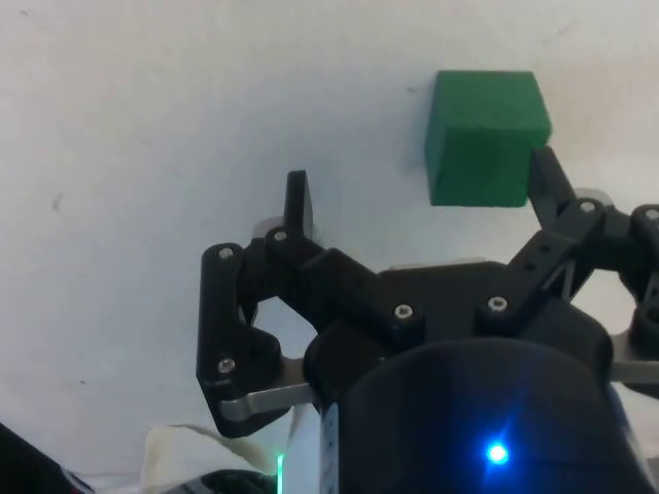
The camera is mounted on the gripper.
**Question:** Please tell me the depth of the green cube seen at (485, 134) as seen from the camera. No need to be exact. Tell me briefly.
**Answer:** The green cube seen at (485, 134) lies at roughly 29 cm from the camera.

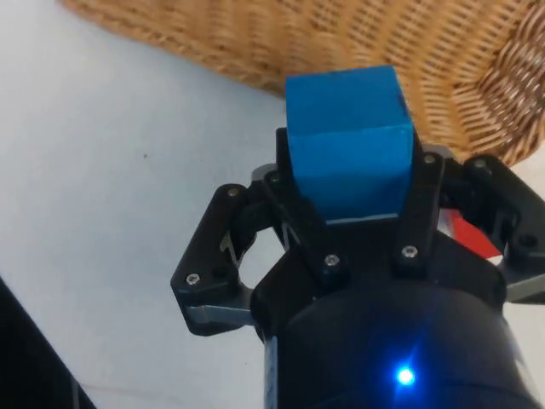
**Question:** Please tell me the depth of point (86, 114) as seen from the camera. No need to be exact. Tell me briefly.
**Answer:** Point (86, 114) lies at roughly 38 cm from the camera.

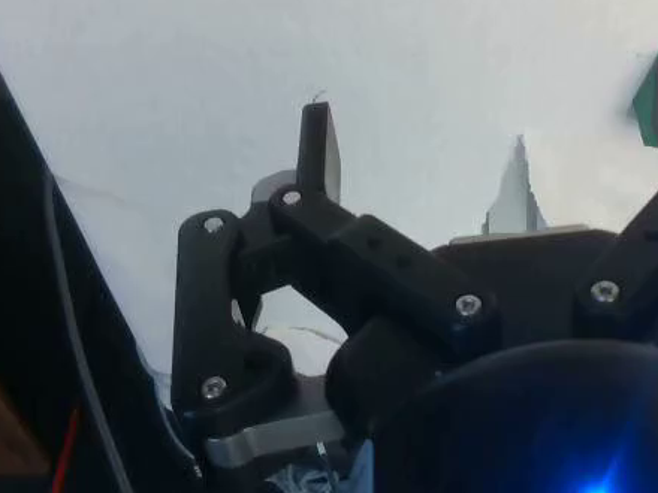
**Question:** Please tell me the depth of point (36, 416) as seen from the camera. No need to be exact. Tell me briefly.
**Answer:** Point (36, 416) lies at roughly 127 cm from the camera.

